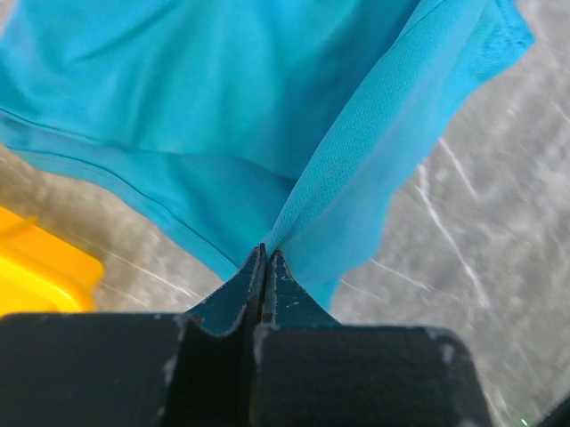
Do you think pixel <31, 137> or pixel <528, 245> is closer to the camera?
(A) pixel <31, 137>
(B) pixel <528, 245>
-> A
What's the depth of pixel <529, 369> in this frame?
(A) 0.279 metres
(B) 0.529 metres
-> A
How much distance separates the camera from pixel <361, 241>?
(A) 0.148 metres
(B) 0.228 metres
-> B
Which object, pixel <106, 310> or pixel <218, 112>, has more distance to the camera?
(A) pixel <218, 112>
(B) pixel <106, 310>
-> B
How far away does pixel <152, 72> sit from the point where this was shot?
(A) 0.198 metres
(B) 0.400 metres
(C) 0.098 metres
(D) 0.049 metres
-> A
How far is pixel <528, 245> to pixel <218, 112>?
(A) 0.157 metres
(B) 0.235 metres
(C) 0.352 metres
-> B
Length of the straight line joining pixel <529, 369> and pixel <152, 72>?
(A) 0.353 metres
(B) 0.209 metres
-> A
